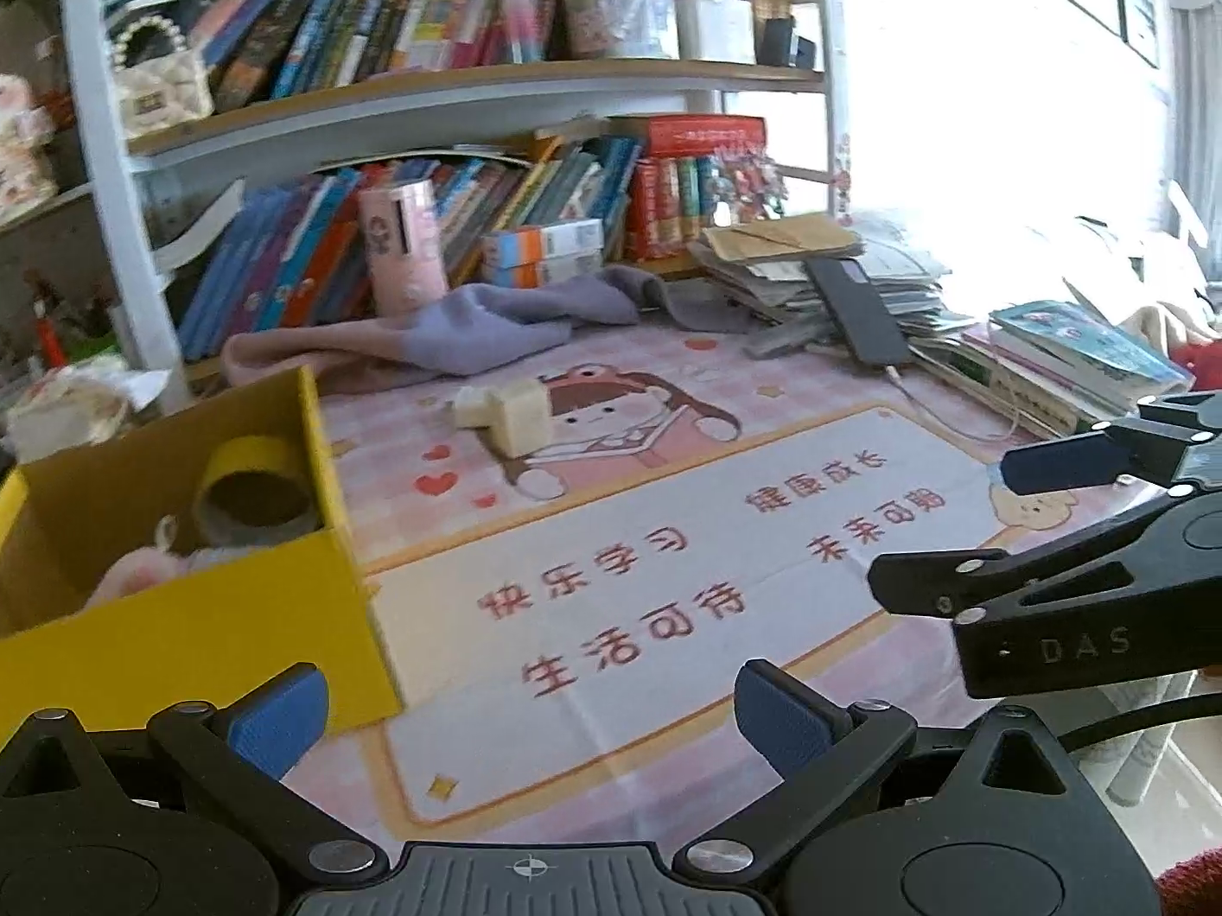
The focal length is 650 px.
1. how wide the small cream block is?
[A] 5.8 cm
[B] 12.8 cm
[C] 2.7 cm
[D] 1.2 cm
A
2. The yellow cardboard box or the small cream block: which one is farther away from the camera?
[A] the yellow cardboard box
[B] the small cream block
B
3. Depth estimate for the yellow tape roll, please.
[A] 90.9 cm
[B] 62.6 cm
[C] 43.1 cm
C
